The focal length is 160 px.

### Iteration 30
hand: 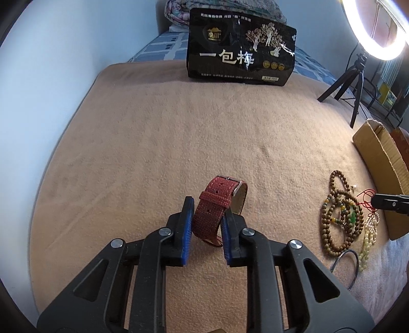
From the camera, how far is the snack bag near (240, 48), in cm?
24.5 centimetres.

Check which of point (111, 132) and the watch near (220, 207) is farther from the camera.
Point (111, 132).


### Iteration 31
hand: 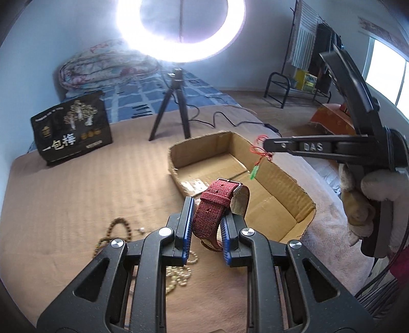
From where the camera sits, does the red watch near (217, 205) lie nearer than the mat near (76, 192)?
Yes.

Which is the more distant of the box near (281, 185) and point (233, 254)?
The box near (281, 185).

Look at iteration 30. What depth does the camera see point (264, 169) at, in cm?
18.5 centimetres.

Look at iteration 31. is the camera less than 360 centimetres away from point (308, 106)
Yes.

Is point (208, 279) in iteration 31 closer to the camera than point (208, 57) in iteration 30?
Yes.

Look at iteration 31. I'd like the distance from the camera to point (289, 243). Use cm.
6.7 centimetres.

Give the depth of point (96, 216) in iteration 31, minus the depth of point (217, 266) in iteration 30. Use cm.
10.9 centimetres.

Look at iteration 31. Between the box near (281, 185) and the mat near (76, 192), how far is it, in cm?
43.6 centimetres.

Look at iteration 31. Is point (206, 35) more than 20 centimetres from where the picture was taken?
Yes.

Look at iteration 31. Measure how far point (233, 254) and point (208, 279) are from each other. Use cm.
17.6 centimetres.

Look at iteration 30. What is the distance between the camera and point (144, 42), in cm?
52.0 centimetres.

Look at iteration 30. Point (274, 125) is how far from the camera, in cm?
23.2 centimetres.

